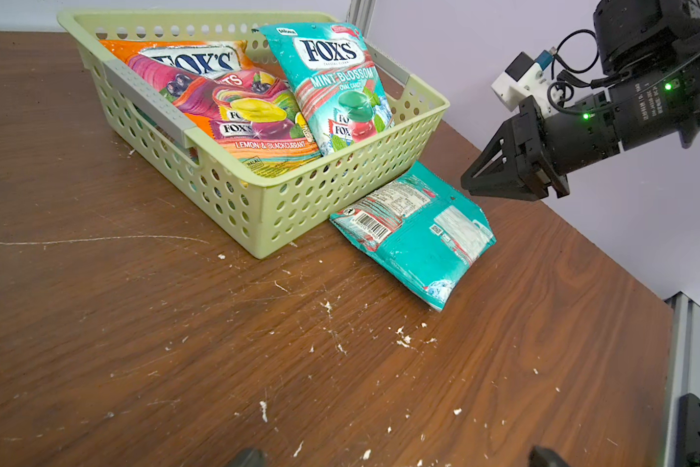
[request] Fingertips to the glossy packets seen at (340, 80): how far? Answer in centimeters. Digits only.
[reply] 36.4
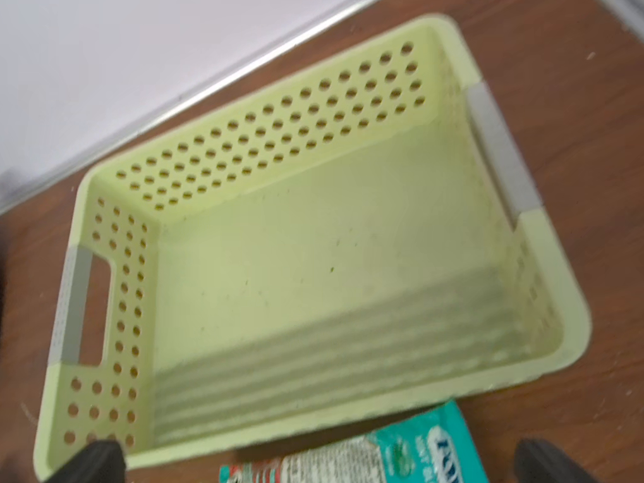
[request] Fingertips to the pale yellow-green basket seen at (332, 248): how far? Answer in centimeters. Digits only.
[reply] 23.6
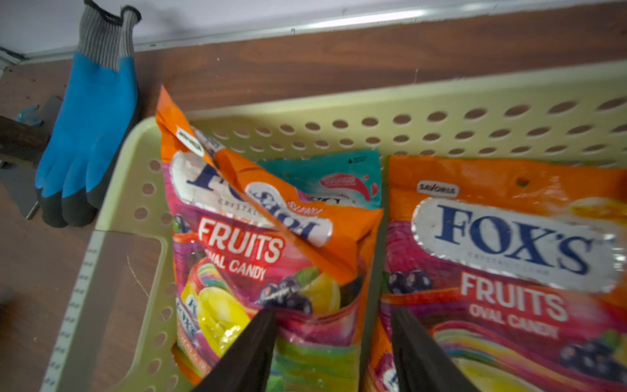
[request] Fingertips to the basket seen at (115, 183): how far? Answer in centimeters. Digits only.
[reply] 14.2
